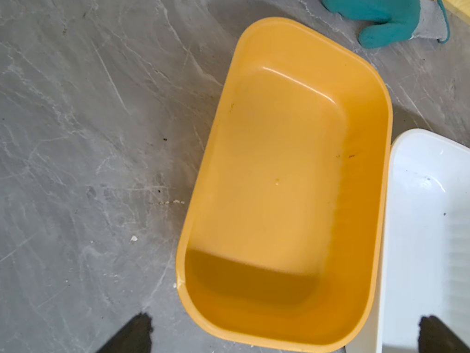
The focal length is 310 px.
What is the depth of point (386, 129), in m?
0.298
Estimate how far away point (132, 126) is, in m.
0.268
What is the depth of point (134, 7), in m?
0.288
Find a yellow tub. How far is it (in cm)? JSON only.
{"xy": [282, 232], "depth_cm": 30.0}
